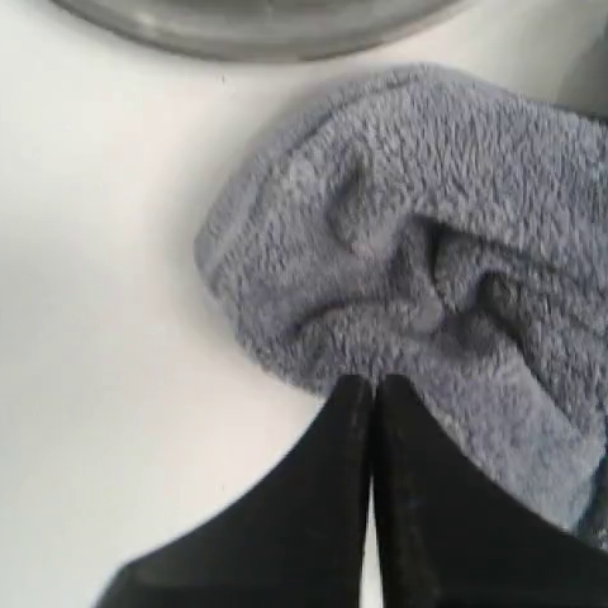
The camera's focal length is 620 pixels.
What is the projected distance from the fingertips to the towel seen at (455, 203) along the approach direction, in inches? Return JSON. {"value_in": 2.4}
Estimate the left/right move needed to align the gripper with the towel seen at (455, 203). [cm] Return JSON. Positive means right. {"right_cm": 2.3}
